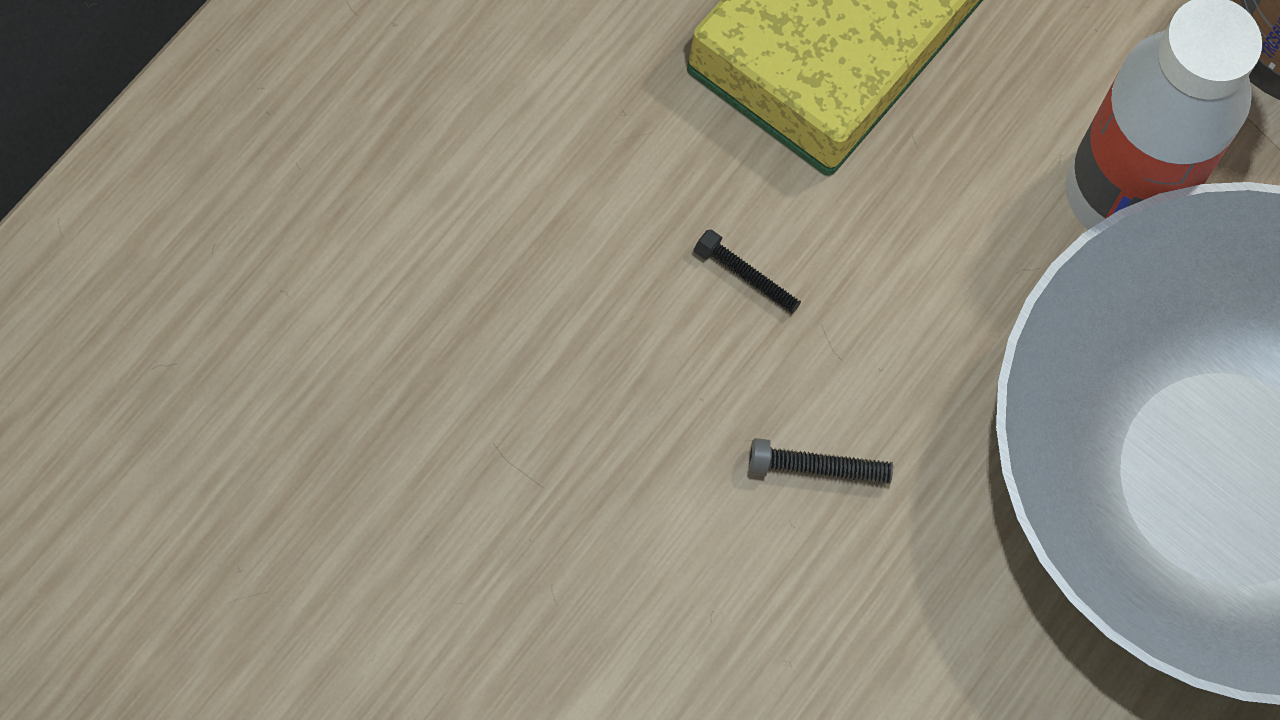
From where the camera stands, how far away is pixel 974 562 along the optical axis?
35.56 inches

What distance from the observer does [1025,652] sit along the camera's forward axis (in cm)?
89.3

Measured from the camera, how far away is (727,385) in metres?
0.919

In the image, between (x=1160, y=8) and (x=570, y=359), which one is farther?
(x=1160, y=8)

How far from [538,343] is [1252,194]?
0.812 feet

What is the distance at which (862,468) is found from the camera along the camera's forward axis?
2.960 feet

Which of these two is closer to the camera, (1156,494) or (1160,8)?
(1156,494)

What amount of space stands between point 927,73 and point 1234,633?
0.229 m

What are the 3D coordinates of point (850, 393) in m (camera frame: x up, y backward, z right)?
(-0.012, -0.921, 0.072)

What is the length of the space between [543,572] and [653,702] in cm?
5.7

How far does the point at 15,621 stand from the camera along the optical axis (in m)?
0.872

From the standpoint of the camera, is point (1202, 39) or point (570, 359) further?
point (570, 359)

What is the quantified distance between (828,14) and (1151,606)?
23.3 cm

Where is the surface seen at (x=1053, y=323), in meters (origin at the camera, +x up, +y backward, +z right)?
(0.012, -0.900, 0.139)

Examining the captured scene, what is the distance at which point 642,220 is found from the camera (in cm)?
93.8

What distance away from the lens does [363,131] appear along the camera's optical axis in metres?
0.943

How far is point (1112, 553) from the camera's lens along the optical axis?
0.900 meters
